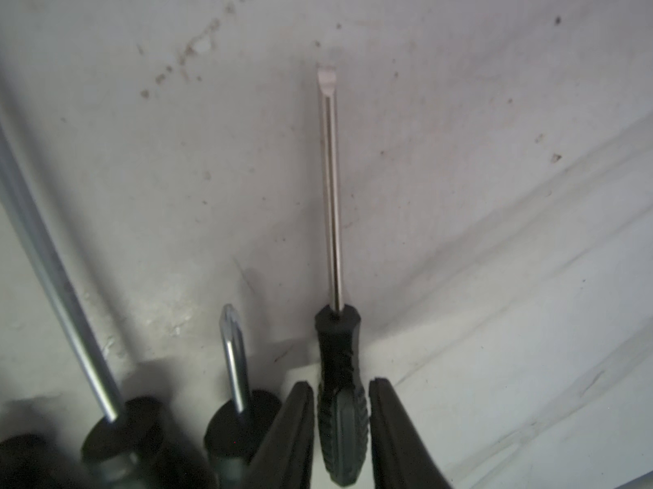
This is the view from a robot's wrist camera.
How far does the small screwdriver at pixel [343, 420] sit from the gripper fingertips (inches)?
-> 0.4 inches
